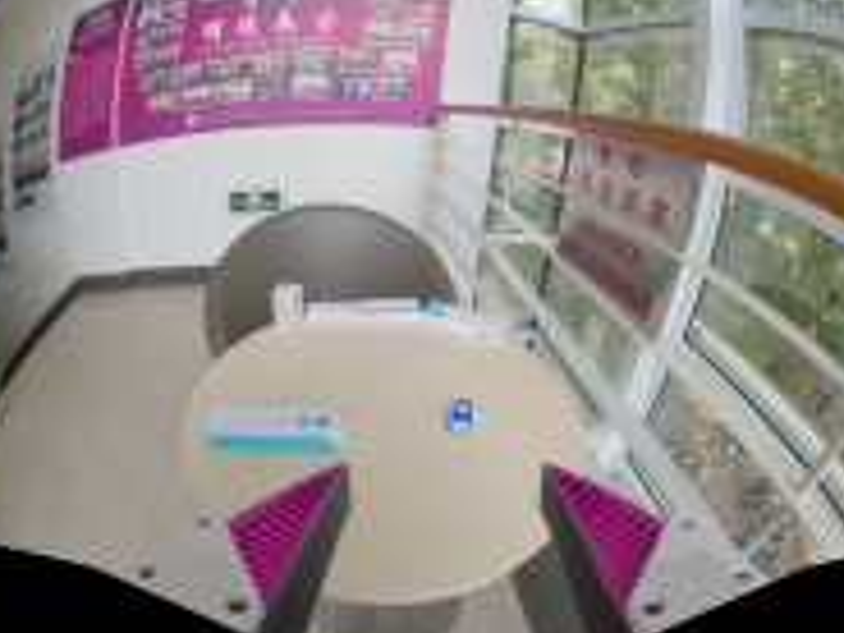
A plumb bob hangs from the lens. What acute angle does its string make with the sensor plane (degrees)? Roughly 29°
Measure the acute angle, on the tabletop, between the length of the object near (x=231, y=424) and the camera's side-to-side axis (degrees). Roughly 7°
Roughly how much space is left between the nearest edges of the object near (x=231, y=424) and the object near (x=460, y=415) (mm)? Roughly 142 mm
